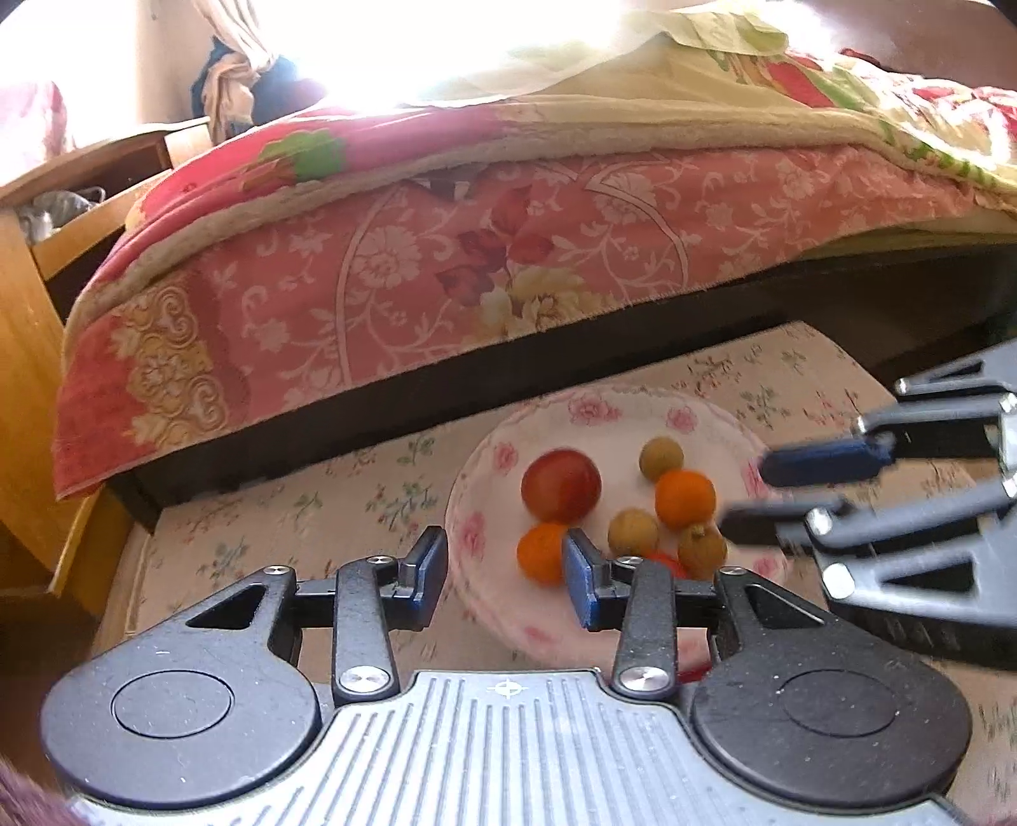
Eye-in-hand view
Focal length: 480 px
### Which side of centre would the small orange at (683, 494) appear on in a copy of this photo wrongly mirrored left-to-right once, left or right?
Left.

### Suppose a robot drags the small orange at (683, 494) a little to the left. Relative to the image, is that toward the centre or away from the centre?
Toward the centre.

